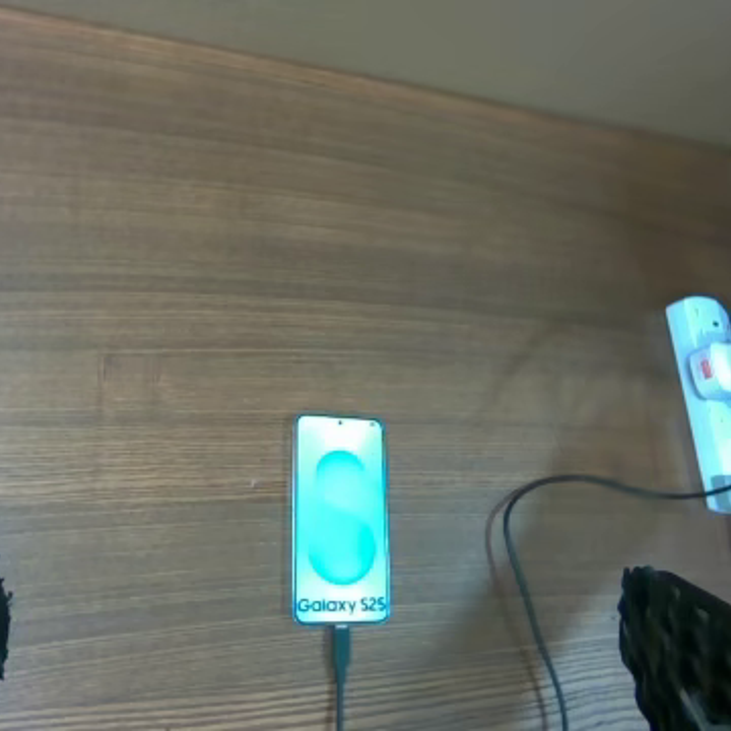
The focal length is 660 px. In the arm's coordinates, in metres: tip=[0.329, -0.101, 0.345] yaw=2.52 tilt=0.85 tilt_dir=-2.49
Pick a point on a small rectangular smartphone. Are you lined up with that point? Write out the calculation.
Small rectangular smartphone: at (340, 459)
Where the gripper would land if lowered vertically: (140, 603)
Offset right in the image ~ 0.132 m
Offset up in the image ~ 0.102 m
Image right, in the arm's axes = (cos(yaw), sin(yaw)) = (cos(2.52), sin(2.52)) = (-0.813, 0.582)
Image up, in the arm's axes = (-sin(yaw), cos(yaw)) = (-0.582, -0.813)
Move = offset right * image right + offset up * image up = 0.132 * (-0.813, 0.582) + 0.102 * (-0.582, -0.813) = (-0.167, -0.006) m
Goal = tip + move = (0.329, -0.101) + (-0.167, -0.006) = (0.162, -0.107) m
Length of the move = sqrt((-0.167)**2 + (-0.006)**2) = 0.167 m
Lined up (within 0.02 m)? 0.167 >= 0.02, so no
